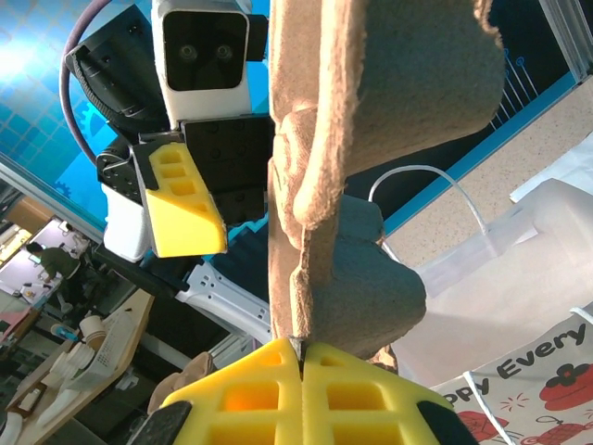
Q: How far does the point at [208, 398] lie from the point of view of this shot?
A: 64 mm
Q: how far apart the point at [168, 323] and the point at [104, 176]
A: 2182 mm
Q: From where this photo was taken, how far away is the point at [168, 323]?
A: 2303 mm
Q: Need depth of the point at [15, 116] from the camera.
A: 753 mm
